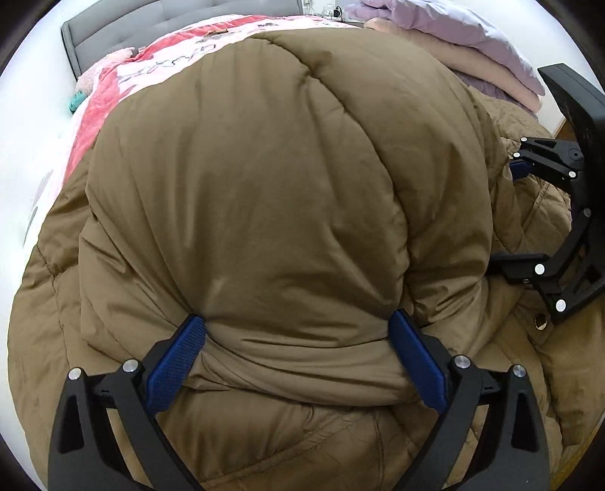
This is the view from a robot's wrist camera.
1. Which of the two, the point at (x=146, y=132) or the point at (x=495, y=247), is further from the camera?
The point at (x=495, y=247).
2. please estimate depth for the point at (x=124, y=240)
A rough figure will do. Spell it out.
Nine centimetres.
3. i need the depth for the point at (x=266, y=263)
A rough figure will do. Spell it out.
Eight centimetres.
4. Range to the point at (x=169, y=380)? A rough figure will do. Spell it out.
Seven centimetres.
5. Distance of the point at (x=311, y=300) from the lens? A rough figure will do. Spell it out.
Nine centimetres.
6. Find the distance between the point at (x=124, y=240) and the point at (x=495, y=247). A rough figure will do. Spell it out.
Twenty-two centimetres.
